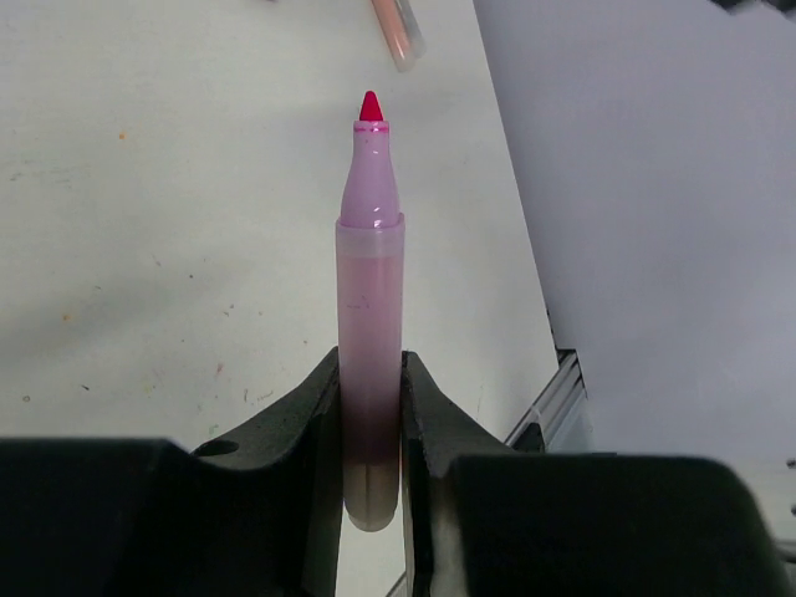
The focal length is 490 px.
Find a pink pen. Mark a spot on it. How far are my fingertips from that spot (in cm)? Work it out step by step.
Where the fingertips would meet: pixel (376, 359), depth ≈ 14.9 cm
Pink pen: pixel (368, 239), depth ≈ 9.7 cm
Ahead = object depth - fingertip depth = 9.7 - 14.9 = -5.2 cm
Right of the fingertips ≈ 0.0 cm
Down from the fingertips ≈ -3.0 cm
Distance = √(ahead² + right² + down²) = √((-5.2)² + 0.0² + (-3.0)²) = 6.0 cm
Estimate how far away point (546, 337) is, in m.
0.72
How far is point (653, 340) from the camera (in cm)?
70.8
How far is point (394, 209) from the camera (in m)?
0.10
